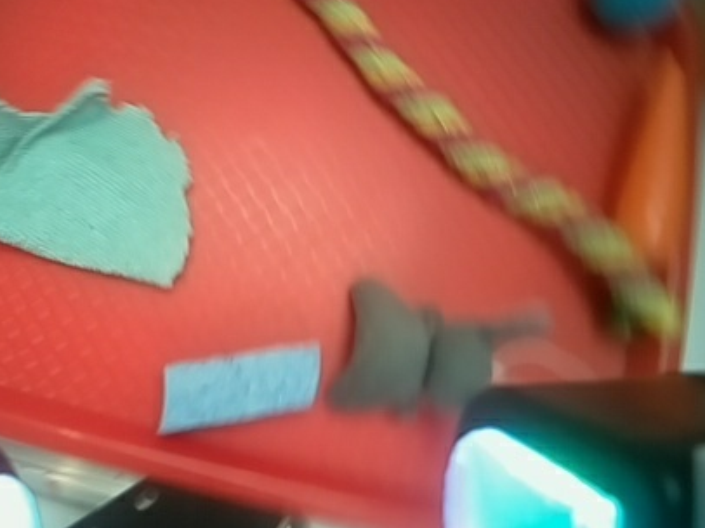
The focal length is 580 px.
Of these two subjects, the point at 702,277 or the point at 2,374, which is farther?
the point at 702,277

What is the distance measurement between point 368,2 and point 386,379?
0.605ft

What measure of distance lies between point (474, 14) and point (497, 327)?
0.156 m

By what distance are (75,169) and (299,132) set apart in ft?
0.342

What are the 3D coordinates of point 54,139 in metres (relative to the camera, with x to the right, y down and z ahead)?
(-0.128, -0.055, 0.231)

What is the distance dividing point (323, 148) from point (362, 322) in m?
0.085

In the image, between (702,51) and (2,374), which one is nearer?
(2,374)

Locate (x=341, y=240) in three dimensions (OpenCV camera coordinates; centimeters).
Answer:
(-0.5, -1.1, 26.8)

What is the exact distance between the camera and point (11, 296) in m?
0.236

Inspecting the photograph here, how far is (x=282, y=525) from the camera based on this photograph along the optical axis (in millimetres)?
231

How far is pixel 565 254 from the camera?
0.287 meters

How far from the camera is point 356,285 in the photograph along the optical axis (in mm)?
262

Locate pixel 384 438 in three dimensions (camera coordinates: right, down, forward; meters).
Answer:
(0.015, 0.077, 0.257)

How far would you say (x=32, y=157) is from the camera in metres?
0.228

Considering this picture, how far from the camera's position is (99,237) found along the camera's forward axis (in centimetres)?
23.8

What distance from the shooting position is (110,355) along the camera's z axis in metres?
0.241

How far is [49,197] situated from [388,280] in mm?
156

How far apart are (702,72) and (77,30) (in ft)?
1.018

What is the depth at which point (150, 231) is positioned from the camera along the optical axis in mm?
244

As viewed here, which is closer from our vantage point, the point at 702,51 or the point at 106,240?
the point at 106,240

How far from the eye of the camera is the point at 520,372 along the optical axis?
27.4 cm
